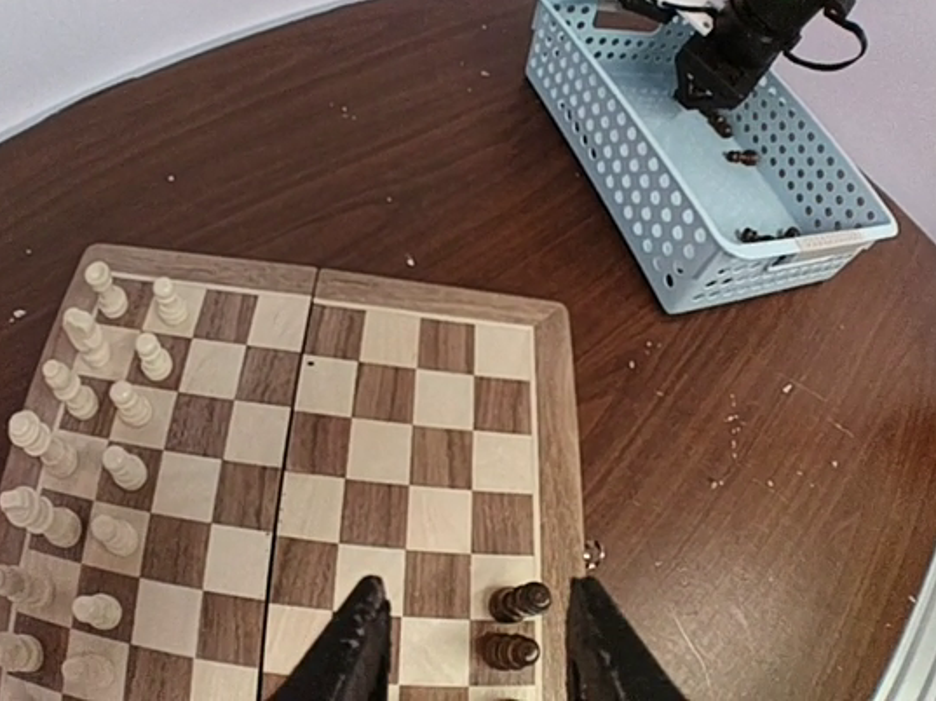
Please give the three-axis offset from the jaws to the dark pawn seen at <511, 604>. Report lengths in m.
right by 0.013, down by 0.112, forward by 0.082
Say whether the arm needs to shift left or right to align with the board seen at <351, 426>.
left
What's the approach-axis offset to the light blue basket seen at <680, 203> from the fingertips (m)? Digits only.
0.276
In image terms, is the light blue basket left of the end effector? Answer yes or no.
no
